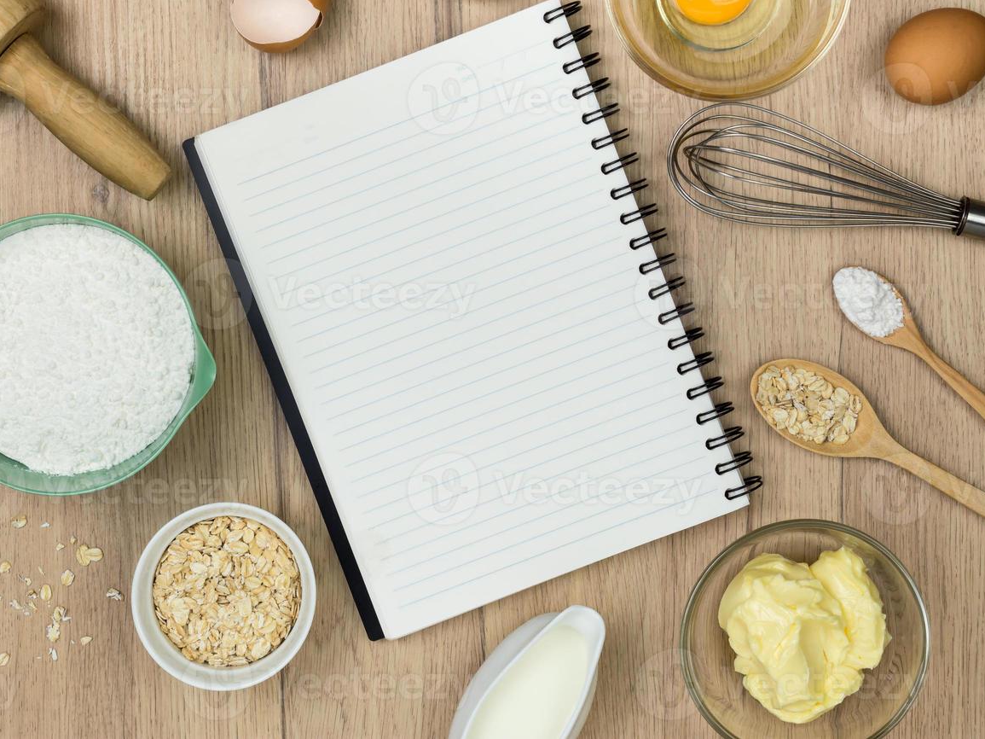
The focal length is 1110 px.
Question: If you measured the whisk wire loop located at (791, 175) with a tape, what would you get along its longest side, in millimetres?
Answer: ~150 mm.

Question: Tell me if the spiral notebook located at (469, 319) is wider than 100 mm. (Y/N)
Answer: Y.

Question: Tell me if the yellow butter located at (804, 631) would slide into a 200 mm opening without touching the sides. (Y/N)
Answer: Y.

Question: What's the grasp width for the whisk wire loop located at (791, 175), in millimetres?
Answer: ~52 mm.

Question: the white ceramic ramekin located at (171, 651) how wide
I need it in millimetres.
Answer: ~88 mm.

Question: Estimate the camera's range to the white ceramic ramekin located at (171, 651). I need it in millimetres.
Answer: ~517 mm.

